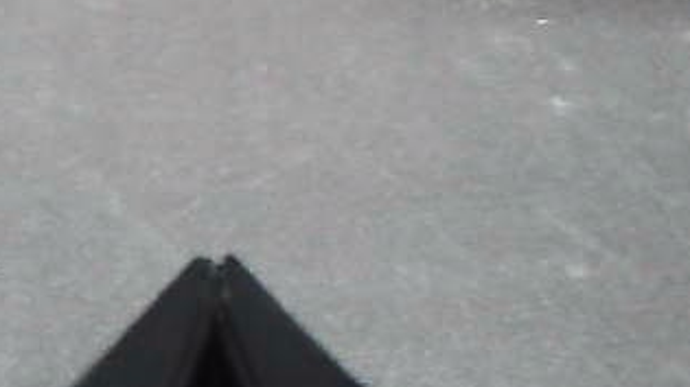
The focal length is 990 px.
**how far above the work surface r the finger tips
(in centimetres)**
I'd estimate 11.0 centimetres.

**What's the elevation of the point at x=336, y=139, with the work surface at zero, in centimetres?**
Its height is 0.0 centimetres.

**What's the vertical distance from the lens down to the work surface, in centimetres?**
The camera is at 20.6 centimetres.

